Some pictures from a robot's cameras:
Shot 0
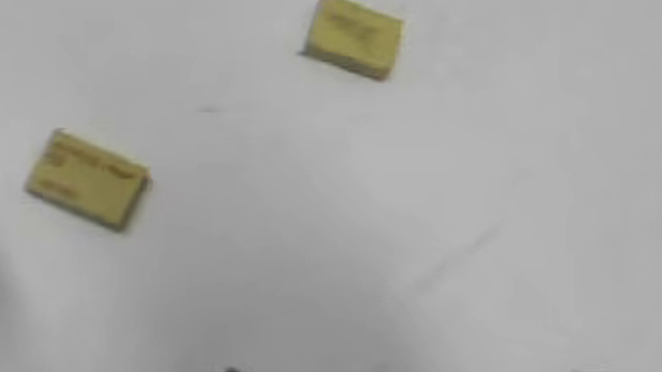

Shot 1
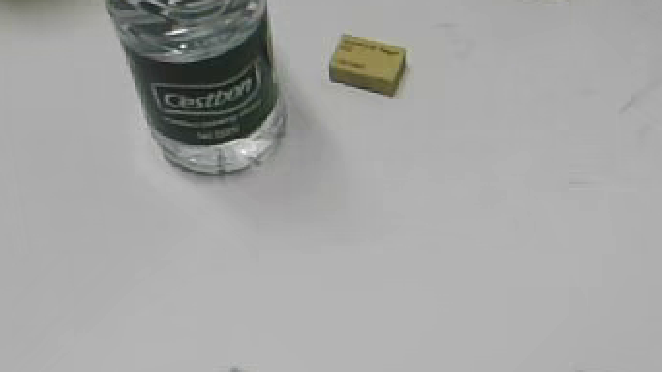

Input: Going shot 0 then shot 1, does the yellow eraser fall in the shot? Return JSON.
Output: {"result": "no"}
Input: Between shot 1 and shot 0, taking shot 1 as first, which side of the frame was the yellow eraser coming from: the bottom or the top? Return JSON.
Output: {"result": "the top"}
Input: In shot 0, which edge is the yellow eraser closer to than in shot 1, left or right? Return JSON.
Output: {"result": "left"}
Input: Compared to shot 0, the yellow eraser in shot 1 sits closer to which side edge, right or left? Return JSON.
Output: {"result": "right"}
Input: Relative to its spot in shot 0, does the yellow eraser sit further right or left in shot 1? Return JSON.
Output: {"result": "right"}
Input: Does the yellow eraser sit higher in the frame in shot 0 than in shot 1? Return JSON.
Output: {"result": "no"}
